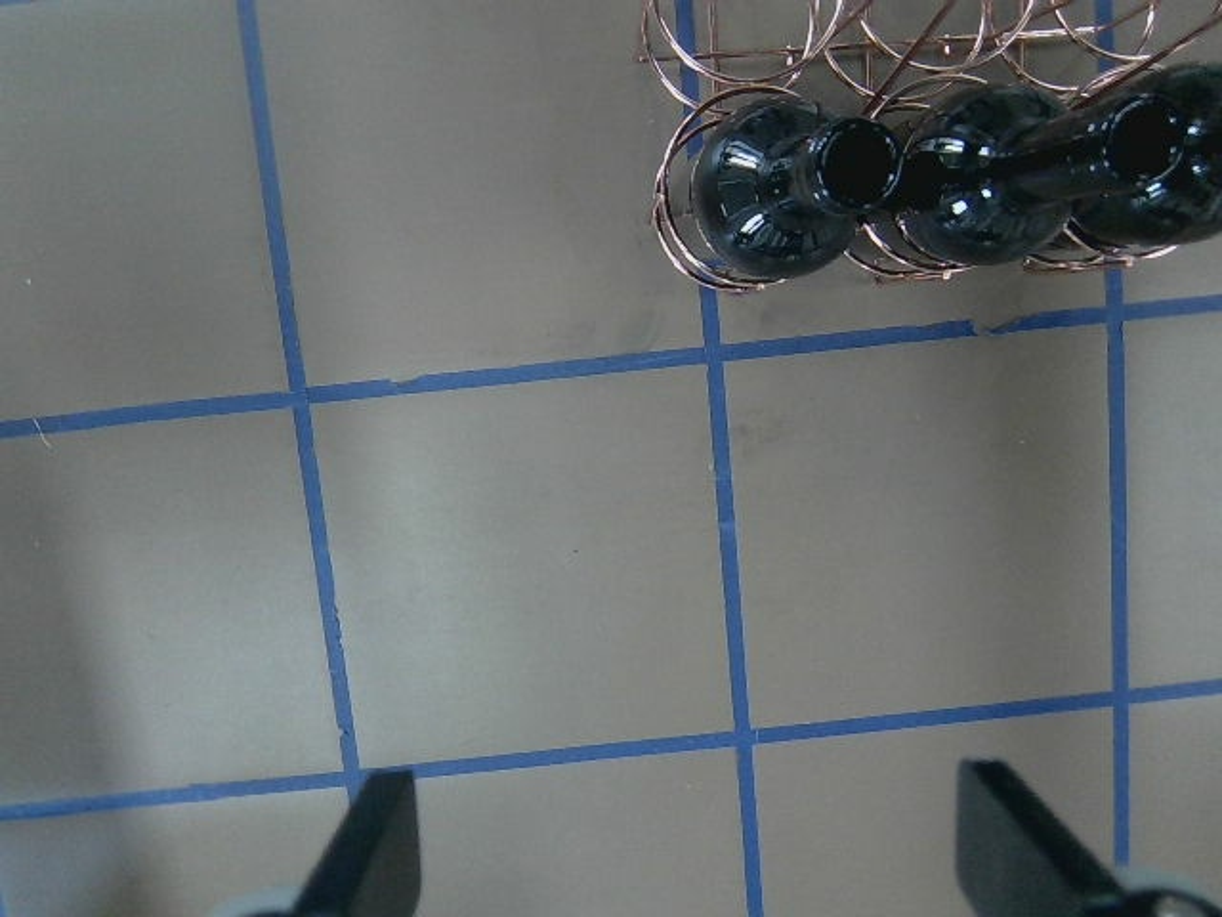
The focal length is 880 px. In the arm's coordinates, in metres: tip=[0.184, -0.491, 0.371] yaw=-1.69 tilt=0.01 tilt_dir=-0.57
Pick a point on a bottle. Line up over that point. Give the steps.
Bottle: at (808, 176)
Going straight down, the gripper lands at: (633, 506)
Offset right in the picture ≈ 0.048 m
Offset up in the picture ≈ 0.134 m
Picture right, in the arm's axes = (cos(yaw), sin(yaw)) = (cos(-1.69), sin(-1.69)) = (-0.119, -0.993)
Picture up, in the arm's axes = (-sin(yaw), cos(yaw)) = (0.993, -0.119)
Move = offset right × picture right + offset up × picture up = 0.048 × (-0.119, -0.993) + 0.134 × (0.993, -0.119) = (0.127, -0.064) m
New position = tip + move = (0.184, -0.491) + (0.127, -0.064) = (0.311, -0.555) m
Length of the move = √(0.127² + (-0.064)²) = 0.142 m
Lined up before the move (within 0.02 m)? 0.142 ≥ 0.02, so no
